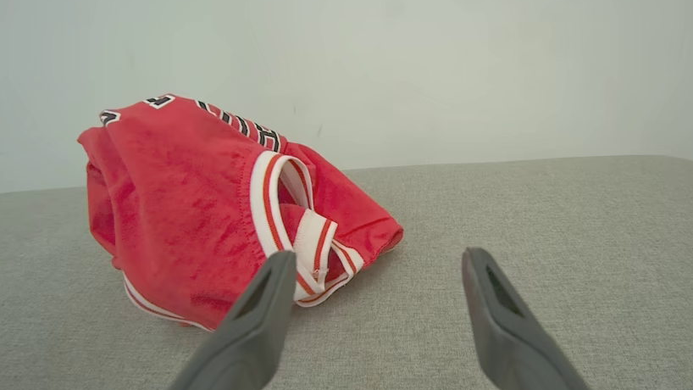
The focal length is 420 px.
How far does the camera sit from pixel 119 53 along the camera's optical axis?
27.42 inches

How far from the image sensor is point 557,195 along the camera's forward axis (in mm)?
383

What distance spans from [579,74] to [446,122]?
0.21 m

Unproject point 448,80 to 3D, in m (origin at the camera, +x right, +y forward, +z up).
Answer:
(0.155, 0.636, 0.170)

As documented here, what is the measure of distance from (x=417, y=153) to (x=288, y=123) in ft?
0.69

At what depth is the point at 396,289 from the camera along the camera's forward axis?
0.28m

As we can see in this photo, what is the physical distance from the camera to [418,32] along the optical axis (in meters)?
0.62

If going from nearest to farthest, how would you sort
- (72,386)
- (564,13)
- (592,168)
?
(72,386), (592,168), (564,13)

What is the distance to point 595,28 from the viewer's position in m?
0.58

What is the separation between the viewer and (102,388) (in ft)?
0.81

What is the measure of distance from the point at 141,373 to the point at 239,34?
529 millimetres

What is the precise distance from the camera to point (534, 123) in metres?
0.64

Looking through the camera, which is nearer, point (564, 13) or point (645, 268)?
point (645, 268)

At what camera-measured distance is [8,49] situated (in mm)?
719

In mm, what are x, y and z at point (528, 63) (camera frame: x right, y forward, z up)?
(267, 609, 194)

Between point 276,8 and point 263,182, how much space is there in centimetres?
46.2

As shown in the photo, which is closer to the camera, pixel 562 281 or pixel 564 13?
pixel 562 281

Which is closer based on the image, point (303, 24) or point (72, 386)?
point (72, 386)

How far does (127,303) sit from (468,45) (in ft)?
1.77

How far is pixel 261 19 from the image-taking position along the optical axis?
644 millimetres

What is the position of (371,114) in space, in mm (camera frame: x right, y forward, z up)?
(41, 673, 126)

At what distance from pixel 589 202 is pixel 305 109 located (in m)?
0.45

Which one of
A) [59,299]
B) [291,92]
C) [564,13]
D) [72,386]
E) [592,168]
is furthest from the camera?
[291,92]
